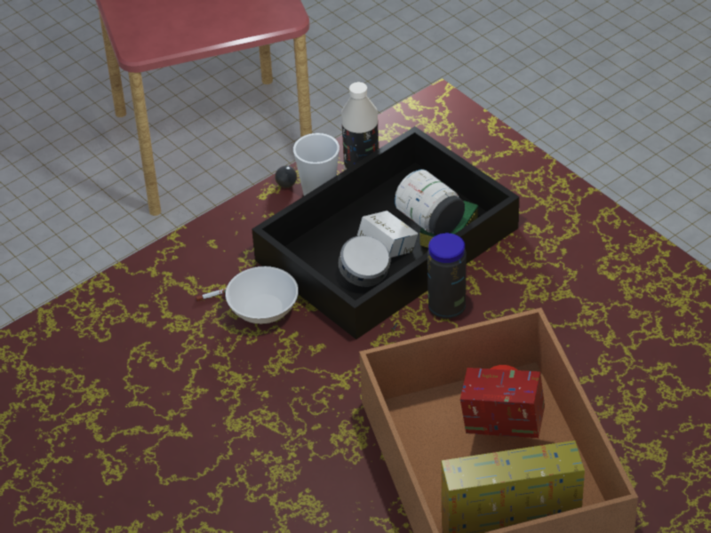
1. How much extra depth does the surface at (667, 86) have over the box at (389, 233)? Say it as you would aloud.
five feet
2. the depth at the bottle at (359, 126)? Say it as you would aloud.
eleven feet
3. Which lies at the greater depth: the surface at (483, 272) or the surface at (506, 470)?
the surface at (483, 272)
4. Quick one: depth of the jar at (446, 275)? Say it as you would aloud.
ten feet
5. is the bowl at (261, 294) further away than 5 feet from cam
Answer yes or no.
yes
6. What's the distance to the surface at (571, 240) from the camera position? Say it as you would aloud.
eleven feet
